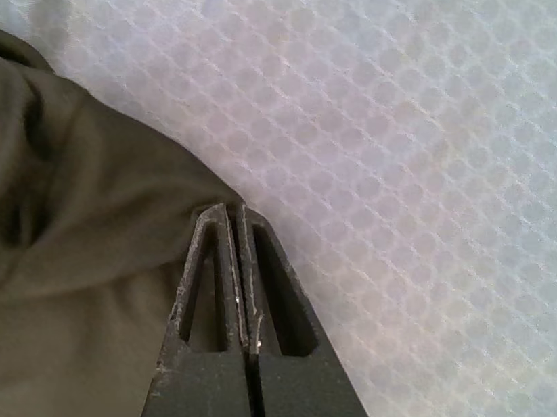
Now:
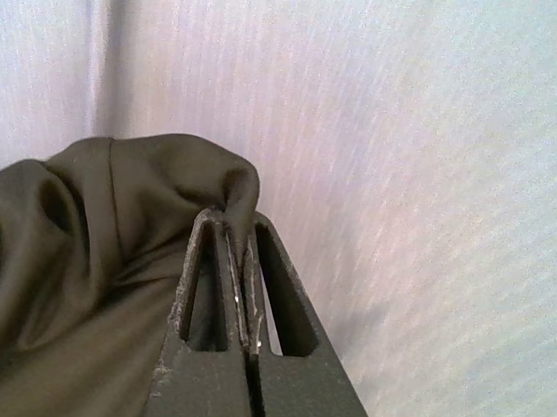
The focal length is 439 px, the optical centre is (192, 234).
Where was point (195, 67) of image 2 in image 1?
out of view
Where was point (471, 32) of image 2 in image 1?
out of view
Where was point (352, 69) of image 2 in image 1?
out of view
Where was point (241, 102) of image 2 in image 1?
out of view
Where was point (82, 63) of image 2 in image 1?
out of view
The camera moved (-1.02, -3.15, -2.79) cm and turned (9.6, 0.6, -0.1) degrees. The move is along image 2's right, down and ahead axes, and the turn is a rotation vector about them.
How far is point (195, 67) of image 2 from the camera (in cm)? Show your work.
Same point in image 1: out of view, so can't triangulate
Estimated depth ≈ 17.2 cm
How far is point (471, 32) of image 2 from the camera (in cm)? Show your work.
Same point in image 1: out of view, so can't triangulate
Estimated depth ≈ 16.3 cm
